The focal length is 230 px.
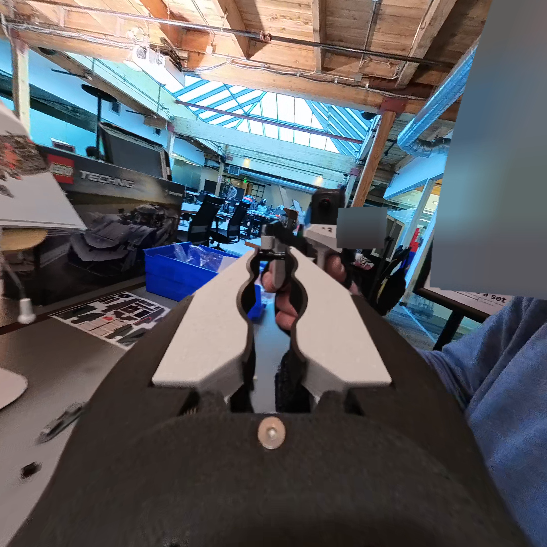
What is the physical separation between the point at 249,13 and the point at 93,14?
2.692 metres

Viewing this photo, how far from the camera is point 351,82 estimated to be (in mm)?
3522

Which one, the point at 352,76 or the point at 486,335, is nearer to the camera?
the point at 486,335

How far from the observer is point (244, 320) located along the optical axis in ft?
0.270

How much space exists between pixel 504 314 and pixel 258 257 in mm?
410

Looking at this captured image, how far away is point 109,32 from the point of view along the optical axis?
158.31 inches

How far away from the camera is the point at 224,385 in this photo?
0.224 feet

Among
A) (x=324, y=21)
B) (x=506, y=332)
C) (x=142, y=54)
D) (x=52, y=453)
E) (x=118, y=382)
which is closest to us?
(x=118, y=382)

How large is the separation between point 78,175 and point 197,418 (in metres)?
0.504

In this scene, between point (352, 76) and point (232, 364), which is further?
point (352, 76)

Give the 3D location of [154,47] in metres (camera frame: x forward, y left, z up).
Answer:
(3.546, 1.842, 3.489)

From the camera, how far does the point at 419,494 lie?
0.041m

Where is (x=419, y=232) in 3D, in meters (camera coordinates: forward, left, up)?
(4.524, -2.878, 0.800)

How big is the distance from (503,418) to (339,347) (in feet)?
1.004

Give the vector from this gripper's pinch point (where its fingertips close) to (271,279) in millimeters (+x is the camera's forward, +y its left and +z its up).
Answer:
(98, 3, -22)

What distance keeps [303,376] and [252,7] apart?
4699mm

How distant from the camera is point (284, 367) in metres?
0.337

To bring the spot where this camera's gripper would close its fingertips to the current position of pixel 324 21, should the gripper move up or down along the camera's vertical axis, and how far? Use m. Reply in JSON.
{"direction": "up", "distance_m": 3.190}

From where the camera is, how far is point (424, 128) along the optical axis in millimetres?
3210

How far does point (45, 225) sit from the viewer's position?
0.272m

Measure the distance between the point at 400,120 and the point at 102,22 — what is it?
525.4cm

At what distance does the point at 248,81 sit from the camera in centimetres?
391.3

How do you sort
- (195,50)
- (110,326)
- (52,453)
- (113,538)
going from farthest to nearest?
1. (195,50)
2. (110,326)
3. (52,453)
4. (113,538)

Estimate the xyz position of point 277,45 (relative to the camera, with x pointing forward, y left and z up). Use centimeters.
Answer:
(364.3, -6.1, 361.6)

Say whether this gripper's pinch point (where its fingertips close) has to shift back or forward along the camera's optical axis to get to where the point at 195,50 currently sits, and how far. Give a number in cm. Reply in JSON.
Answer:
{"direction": "forward", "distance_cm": 368.6}

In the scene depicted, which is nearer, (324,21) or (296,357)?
(296,357)

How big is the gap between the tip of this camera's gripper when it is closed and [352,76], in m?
4.733
